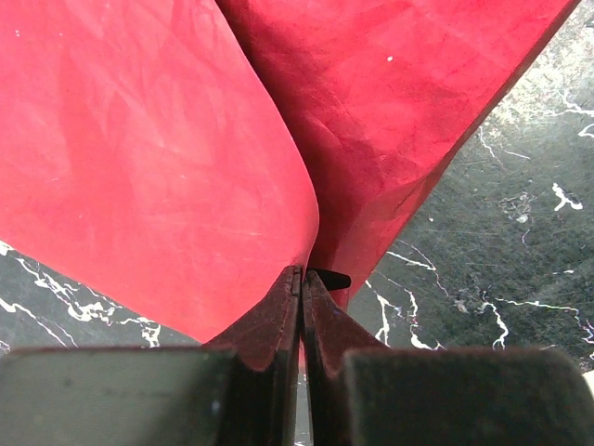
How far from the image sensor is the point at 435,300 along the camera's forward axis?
0.20 metres

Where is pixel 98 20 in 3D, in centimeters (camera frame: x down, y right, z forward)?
(-7.8, -7.6, 15.5)

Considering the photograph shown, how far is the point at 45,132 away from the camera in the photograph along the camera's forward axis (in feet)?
0.56

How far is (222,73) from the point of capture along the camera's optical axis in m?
0.14

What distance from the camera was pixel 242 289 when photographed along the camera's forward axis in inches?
6.77

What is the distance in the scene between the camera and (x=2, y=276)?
0.914ft

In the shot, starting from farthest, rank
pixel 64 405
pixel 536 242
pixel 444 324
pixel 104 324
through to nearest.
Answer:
pixel 104 324 > pixel 444 324 > pixel 536 242 > pixel 64 405

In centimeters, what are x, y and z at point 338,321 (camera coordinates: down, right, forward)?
(2.3, 1.0, 9.1)

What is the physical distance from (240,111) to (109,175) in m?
0.07

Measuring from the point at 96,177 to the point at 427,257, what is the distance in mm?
154

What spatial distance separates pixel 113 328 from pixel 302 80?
216 millimetres

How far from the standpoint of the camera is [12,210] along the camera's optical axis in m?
0.19

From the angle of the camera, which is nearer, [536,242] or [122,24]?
[122,24]

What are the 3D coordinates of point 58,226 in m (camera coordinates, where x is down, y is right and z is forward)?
(0.002, -0.112, 0.190)

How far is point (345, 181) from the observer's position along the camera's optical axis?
156 millimetres

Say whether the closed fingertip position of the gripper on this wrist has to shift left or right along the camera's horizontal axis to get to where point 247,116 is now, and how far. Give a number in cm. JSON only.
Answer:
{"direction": "left", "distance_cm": 1.9}

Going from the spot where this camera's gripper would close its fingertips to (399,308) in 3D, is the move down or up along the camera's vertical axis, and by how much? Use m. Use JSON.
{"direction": "down", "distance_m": 0.026}

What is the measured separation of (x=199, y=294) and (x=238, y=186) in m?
0.06

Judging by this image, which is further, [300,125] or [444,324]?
[444,324]

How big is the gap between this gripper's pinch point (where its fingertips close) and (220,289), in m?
0.04

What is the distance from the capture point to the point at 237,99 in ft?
0.48

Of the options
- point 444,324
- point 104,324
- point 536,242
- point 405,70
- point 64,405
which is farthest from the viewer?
point 104,324

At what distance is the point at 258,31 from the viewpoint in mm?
147

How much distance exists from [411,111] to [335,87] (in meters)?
0.03

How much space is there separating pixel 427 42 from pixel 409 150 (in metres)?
0.04

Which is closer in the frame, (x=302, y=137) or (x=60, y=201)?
(x=302, y=137)

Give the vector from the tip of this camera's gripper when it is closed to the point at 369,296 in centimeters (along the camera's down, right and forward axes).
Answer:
(2.0, 3.7, 6.1)
